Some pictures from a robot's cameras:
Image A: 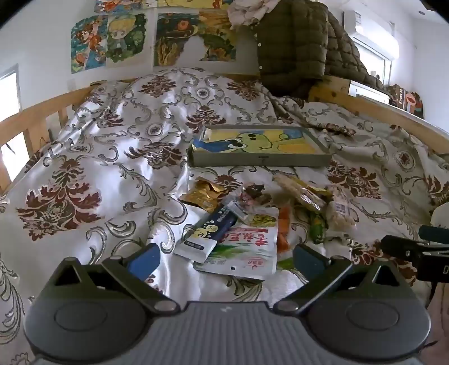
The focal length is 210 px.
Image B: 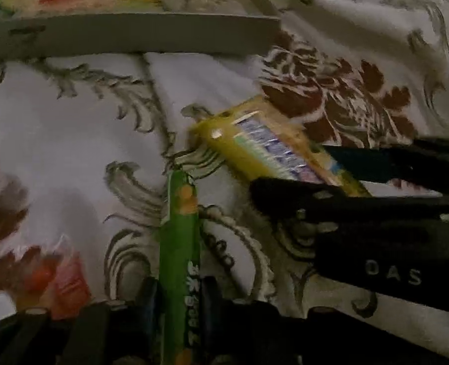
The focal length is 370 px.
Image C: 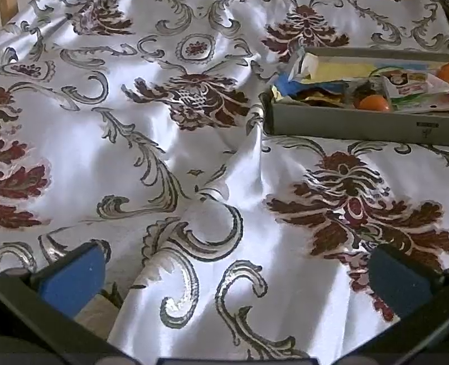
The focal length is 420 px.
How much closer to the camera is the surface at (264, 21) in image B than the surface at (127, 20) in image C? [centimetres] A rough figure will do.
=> 42 cm
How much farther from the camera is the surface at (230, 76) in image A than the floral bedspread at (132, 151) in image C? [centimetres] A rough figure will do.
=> 85 cm
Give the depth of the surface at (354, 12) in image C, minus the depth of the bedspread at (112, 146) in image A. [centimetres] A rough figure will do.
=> 29 cm
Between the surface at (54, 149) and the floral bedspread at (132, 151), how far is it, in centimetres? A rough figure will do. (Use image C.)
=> approximately 7 cm
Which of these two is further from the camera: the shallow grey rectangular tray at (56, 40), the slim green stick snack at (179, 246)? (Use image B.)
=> the shallow grey rectangular tray
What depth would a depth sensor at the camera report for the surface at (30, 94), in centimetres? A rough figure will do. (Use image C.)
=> approximately 34 cm
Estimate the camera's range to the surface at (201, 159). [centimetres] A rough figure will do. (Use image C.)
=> approximately 37 cm
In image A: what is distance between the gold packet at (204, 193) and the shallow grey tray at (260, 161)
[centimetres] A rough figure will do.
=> approximately 18 cm
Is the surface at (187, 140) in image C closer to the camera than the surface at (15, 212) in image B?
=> no
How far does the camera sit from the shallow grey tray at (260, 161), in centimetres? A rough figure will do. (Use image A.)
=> approximately 49 cm
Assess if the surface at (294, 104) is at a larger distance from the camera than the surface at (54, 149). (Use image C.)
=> yes
